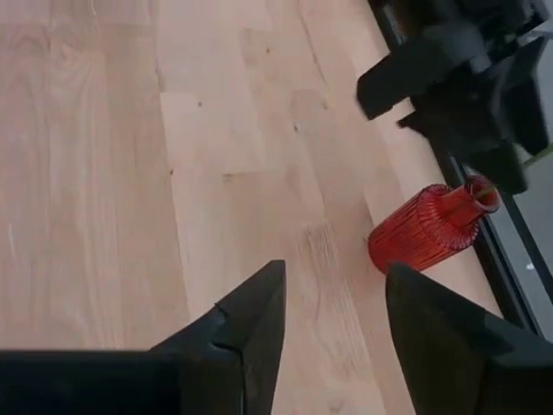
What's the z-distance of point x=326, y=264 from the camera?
341 mm
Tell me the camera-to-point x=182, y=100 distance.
381 mm
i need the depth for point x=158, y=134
358 mm
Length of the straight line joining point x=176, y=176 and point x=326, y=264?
158 mm
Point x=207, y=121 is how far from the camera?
378 mm
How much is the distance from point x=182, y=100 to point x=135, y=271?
177 mm
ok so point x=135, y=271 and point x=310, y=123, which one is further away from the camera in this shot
Point x=310, y=123
